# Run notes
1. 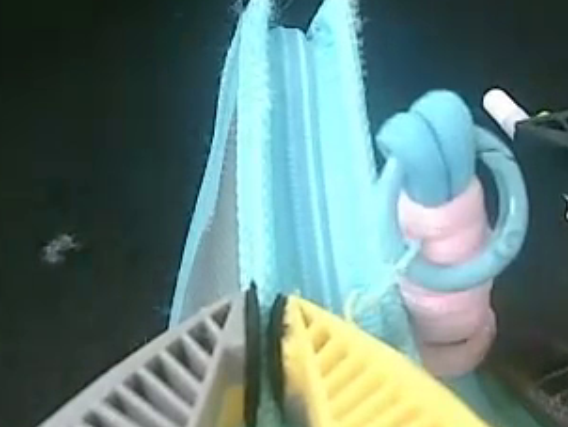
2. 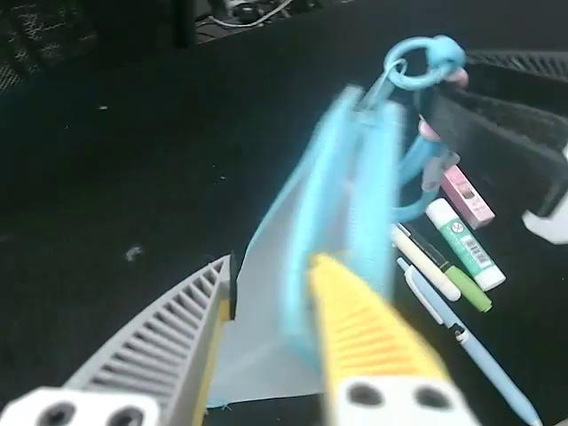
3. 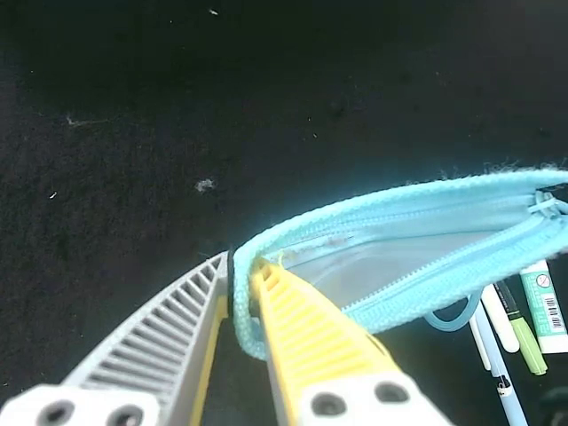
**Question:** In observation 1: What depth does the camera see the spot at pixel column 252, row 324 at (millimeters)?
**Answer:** 132 mm

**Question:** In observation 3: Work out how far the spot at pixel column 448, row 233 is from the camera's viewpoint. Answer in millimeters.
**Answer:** 177 mm

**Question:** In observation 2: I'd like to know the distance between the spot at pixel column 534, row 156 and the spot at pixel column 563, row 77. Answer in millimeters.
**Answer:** 71 mm

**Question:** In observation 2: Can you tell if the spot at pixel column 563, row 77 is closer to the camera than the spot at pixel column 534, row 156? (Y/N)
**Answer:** N

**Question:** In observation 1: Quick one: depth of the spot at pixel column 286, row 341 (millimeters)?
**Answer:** 127 mm

